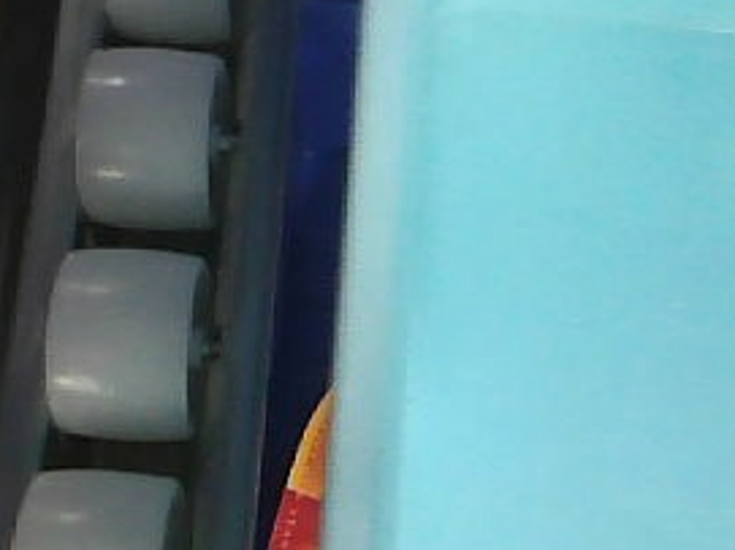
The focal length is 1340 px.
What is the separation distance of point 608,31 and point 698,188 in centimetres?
3.5

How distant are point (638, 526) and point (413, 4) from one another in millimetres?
114

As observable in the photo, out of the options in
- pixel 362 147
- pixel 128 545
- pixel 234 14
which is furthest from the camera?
pixel 234 14

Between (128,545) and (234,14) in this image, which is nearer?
(128,545)

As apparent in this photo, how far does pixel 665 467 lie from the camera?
0.214 meters

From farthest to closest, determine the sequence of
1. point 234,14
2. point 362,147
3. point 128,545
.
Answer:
point 234,14, point 128,545, point 362,147

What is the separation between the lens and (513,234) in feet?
0.779

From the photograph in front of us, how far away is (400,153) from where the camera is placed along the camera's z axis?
0.127 meters

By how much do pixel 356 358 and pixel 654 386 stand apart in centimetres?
10.7

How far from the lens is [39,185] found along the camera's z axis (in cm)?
23.0

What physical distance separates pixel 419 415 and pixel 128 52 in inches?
3.25

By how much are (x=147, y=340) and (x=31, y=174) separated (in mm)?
50

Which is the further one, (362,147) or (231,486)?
(231,486)

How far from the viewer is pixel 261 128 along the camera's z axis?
23.8 cm

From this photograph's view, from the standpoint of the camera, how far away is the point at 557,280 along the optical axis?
0.230 m

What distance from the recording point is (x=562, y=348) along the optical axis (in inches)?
8.88

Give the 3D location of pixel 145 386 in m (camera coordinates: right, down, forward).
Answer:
(-0.036, 0.018, 0.214)

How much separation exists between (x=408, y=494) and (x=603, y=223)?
2.34 inches

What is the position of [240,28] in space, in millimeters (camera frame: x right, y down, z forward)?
(-24, -45, 244)

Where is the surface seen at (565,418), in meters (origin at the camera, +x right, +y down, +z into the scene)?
(0.033, 0.024, 0.222)

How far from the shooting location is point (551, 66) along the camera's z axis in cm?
24.2

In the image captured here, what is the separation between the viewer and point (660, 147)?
227 mm

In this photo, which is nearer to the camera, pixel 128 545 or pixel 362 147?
pixel 362 147
